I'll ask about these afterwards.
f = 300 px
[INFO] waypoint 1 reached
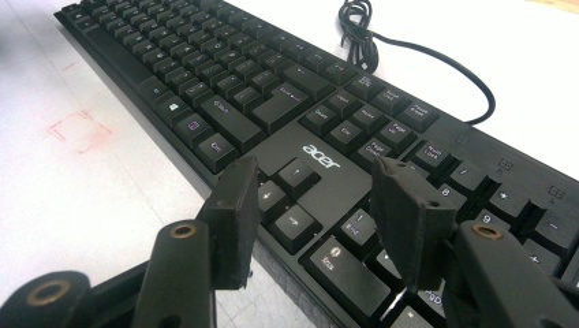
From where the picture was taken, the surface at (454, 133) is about 0.162 m away.
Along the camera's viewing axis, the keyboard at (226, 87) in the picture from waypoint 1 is 0.192 m out.
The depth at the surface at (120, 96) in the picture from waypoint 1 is 0.226 m.
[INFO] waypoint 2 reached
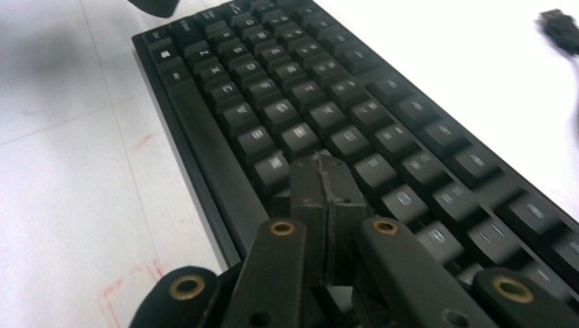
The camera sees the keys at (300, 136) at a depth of 0.142 m.
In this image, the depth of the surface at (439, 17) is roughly 0.232 m.
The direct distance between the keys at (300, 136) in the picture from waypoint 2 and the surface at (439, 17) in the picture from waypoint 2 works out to 0.177 m.
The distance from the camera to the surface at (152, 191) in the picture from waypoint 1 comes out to 0.170 m.
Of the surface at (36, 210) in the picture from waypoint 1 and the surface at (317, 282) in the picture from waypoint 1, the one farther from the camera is the surface at (36, 210) in the picture from waypoint 1.
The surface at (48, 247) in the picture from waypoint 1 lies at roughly 0.151 m from the camera.
